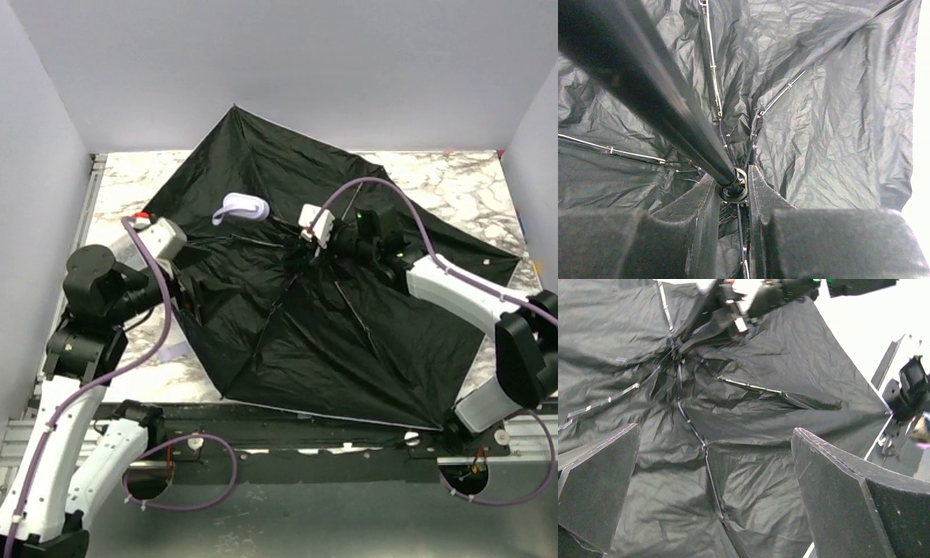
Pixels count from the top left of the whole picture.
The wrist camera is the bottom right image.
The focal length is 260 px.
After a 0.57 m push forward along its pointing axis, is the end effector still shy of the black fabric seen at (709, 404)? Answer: no
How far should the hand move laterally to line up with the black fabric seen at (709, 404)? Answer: left 0.022 m
